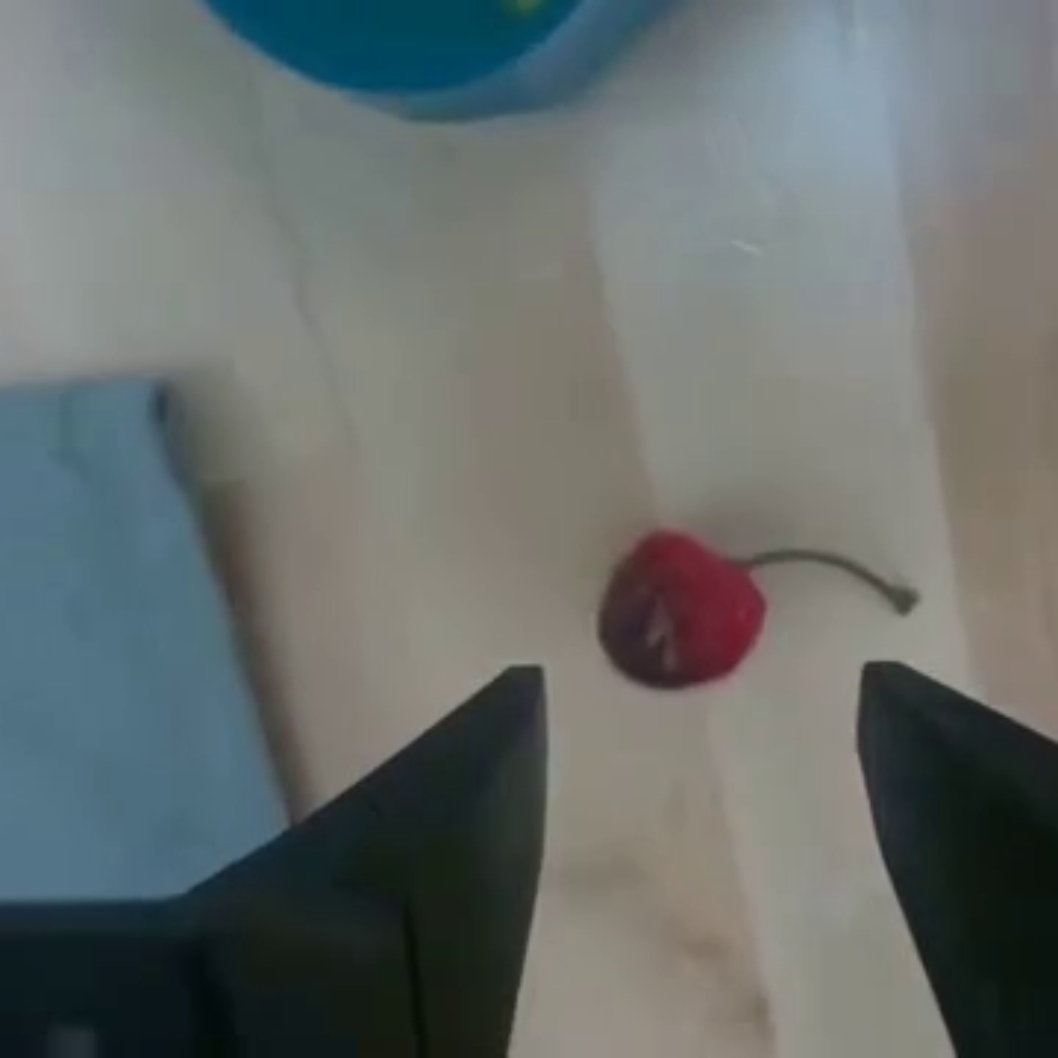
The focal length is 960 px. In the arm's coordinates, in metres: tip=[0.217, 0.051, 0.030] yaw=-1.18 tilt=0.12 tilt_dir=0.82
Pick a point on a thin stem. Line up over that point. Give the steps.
Thin stem: pixel (783, 556)
Spot straight below the gripper: (696, 588)
Gap right in the image ≈ 0.014 m
Gap up in the image ≈ 0.003 m
Image right, in the arm's axes = (cos(yaw), sin(yaw)) = (cos(-1.18), sin(-1.18)) = (0.381, -0.925)
Image up, in the arm's axes = (-sin(yaw), cos(yaw)) = (0.925, 0.381)
Move = gap right * image right + gap up * image up = 0.014 * (0.381, -0.925) + 0.003 * (0.925, 0.381) = (0.008, -0.012) m
Target = tip + move = (0.217, 0.051) + (0.008, -0.012) = (0.225, 0.039) m
Length of the move = sqrt(0.008^2 + (-0.012)^2) = 0.014 m
Lined up already (within 0.02 m)? 0.014 < 0.02, so yes
